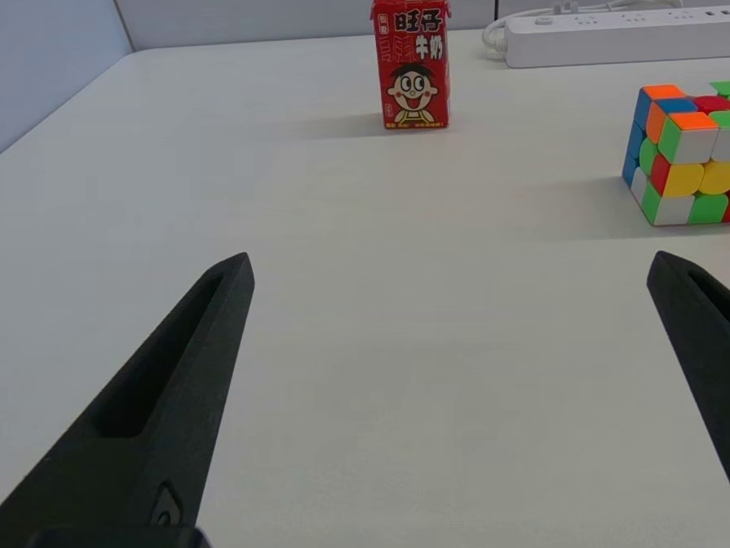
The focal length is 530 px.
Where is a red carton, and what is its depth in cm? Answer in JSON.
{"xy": [411, 61], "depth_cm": 36.0}
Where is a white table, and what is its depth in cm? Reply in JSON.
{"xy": [394, 384], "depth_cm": 21.6}
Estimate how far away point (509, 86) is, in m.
0.446
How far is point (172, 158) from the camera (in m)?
0.379
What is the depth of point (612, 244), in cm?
27.6
